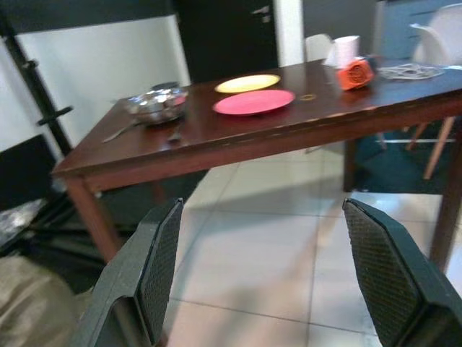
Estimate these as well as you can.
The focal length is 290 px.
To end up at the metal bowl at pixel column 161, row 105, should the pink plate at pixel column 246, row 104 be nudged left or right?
left
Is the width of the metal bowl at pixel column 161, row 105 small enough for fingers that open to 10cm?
no
